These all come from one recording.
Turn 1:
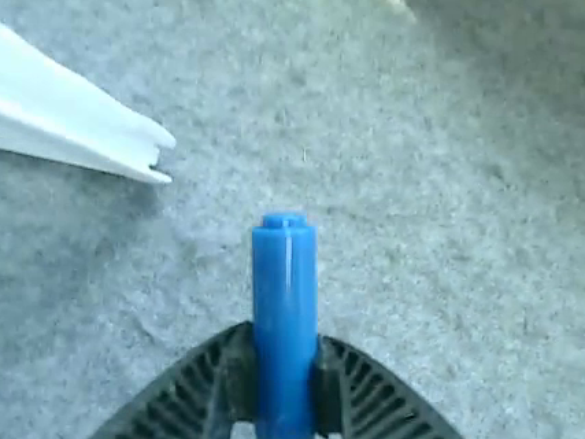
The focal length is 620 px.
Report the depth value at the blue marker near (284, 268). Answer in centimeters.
Close to 12.0 cm.

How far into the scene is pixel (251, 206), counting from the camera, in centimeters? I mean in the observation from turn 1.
Approximately 25.8 cm.

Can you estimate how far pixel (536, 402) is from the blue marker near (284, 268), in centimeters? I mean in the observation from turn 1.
It's about 15.9 cm.

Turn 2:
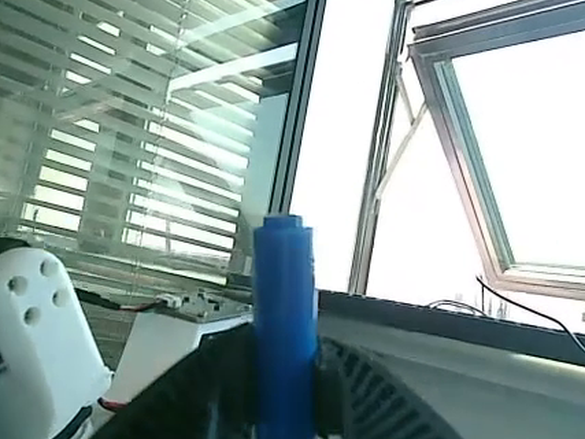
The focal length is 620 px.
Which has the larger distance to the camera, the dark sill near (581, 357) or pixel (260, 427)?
The dark sill near (581, 357) is the more distant one.

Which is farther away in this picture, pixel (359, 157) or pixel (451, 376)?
Pixel (359, 157) is more distant.

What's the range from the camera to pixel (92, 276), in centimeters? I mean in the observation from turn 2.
Around 71.1 cm.

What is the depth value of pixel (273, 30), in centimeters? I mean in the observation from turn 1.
That's 30.2 cm.

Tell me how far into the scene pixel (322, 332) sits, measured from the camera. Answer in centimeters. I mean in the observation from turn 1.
Close to 23.5 cm.

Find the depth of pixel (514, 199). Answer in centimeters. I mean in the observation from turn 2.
100.8 cm.

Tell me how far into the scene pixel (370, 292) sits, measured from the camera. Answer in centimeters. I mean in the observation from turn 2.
It's 92.6 cm away.

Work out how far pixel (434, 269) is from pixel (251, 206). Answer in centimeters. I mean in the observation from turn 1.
Just about 8.1 cm.

